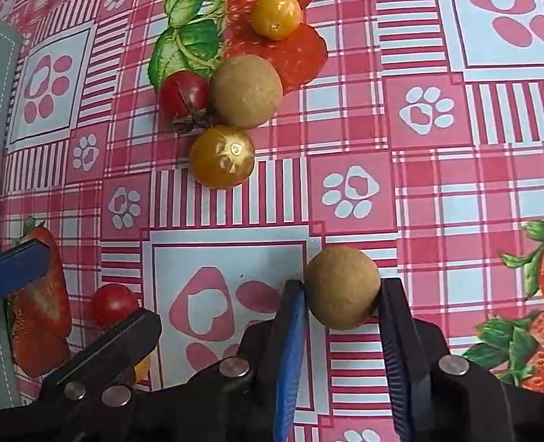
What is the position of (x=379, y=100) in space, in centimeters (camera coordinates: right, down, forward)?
(3.7, -4.3, 13.1)

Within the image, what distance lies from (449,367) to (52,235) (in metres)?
0.186

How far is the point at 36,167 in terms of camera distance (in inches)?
7.48

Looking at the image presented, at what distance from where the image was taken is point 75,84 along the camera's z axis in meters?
0.187

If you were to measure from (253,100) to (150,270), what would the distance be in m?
0.080

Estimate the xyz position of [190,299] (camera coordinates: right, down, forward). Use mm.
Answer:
(-32, 30, 148)

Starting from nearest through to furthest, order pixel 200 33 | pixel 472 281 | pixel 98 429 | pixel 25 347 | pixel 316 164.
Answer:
pixel 98 429 < pixel 472 281 < pixel 316 164 < pixel 200 33 < pixel 25 347

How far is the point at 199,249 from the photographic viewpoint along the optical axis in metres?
0.149

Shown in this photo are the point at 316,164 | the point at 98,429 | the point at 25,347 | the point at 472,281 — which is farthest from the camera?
the point at 25,347

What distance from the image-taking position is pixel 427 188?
4.83 inches

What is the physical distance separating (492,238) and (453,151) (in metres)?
0.032

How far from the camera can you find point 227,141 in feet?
0.428

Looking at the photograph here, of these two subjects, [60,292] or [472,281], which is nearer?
[472,281]

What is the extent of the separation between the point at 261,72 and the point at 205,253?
2.71 inches

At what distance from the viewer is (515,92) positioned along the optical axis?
115mm

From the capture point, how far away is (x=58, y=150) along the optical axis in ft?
0.607

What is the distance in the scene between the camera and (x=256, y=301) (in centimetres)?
13.9

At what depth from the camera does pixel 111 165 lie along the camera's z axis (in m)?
0.169

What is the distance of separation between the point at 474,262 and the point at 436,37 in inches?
3.31

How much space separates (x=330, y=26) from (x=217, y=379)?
131mm

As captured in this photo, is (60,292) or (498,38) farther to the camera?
(60,292)

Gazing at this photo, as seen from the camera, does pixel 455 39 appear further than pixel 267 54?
No

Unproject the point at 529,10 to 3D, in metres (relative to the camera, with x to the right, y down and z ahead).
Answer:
(0.099, -0.083, 0.114)
